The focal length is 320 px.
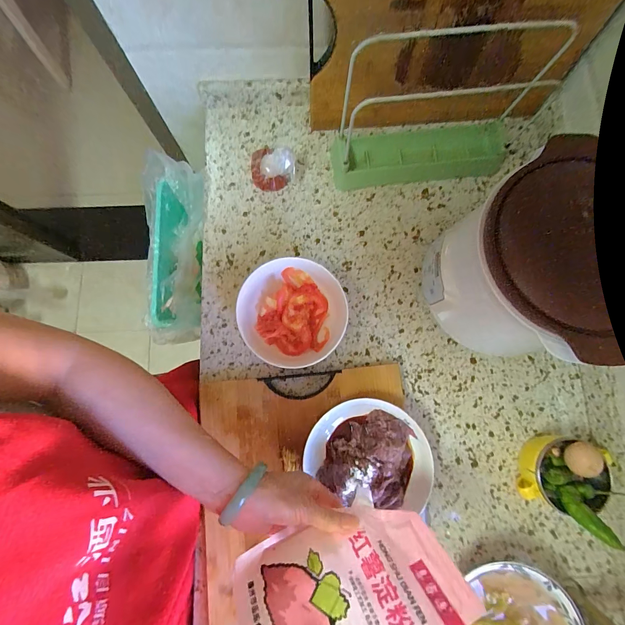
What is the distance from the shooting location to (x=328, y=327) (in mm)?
487

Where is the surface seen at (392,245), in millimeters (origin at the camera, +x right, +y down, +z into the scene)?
(132, -110, 524)

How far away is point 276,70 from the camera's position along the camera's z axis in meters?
0.510

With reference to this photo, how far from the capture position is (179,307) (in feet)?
1.832

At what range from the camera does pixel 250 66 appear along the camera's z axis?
500mm

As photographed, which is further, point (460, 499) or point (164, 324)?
point (164, 324)

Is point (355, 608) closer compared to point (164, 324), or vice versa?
point (355, 608)

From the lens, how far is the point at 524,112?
55.4cm

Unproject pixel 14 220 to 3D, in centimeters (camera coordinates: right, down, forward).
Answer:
(-93.8, -29.0, 100.3)

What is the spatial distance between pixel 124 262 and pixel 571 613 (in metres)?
1.565

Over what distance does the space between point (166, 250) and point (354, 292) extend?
37.6 cm

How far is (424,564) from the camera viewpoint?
0.299 meters

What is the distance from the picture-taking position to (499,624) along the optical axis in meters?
0.385

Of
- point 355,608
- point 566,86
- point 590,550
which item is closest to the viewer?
point 355,608

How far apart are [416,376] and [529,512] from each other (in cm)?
24.1

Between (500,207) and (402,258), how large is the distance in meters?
0.191

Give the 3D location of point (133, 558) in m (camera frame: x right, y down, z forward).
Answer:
(-0.148, 0.204, 0.264)

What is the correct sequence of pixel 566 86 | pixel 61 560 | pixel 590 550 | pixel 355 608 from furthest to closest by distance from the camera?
pixel 566 86, pixel 590 550, pixel 355 608, pixel 61 560

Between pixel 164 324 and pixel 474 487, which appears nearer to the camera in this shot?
pixel 474 487

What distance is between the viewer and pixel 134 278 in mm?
1371

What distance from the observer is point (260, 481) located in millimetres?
322

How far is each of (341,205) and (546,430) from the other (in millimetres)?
468

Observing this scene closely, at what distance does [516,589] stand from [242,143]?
2.501 ft
